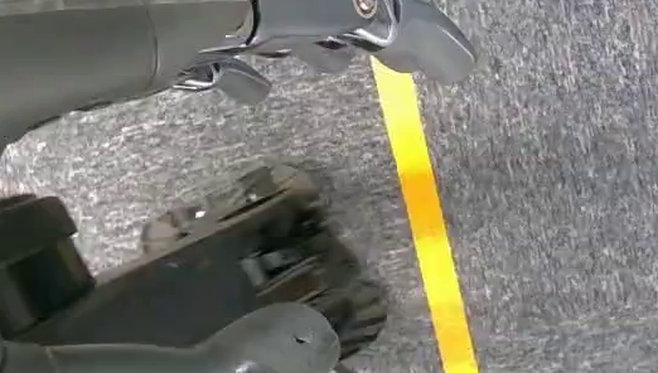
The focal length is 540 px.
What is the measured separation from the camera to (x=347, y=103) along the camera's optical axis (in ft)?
2.440

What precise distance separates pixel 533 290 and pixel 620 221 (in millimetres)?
156

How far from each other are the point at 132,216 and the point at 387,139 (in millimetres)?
372

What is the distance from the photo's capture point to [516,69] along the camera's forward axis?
2.415ft

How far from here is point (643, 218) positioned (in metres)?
0.751

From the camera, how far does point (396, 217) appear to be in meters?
0.756

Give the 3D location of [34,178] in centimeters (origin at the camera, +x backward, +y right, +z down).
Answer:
(-75.7, -41.2, -1.1)

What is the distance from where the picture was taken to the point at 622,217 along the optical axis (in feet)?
2.464

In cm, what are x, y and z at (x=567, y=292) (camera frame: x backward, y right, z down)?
(-76.1, 34.1, 15.2)

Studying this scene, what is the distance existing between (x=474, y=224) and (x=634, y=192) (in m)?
0.230

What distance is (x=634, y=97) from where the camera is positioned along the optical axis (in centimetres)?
73.7

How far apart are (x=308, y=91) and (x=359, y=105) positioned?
2.88 inches

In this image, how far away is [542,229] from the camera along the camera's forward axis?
2.474 ft

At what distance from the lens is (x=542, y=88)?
0.738 m

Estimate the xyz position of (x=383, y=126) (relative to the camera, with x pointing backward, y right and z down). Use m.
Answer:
(-0.745, 0.076, -0.082)

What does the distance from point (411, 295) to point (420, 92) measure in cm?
28.5

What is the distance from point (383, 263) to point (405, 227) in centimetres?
6.0

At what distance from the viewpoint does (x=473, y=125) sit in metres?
0.743
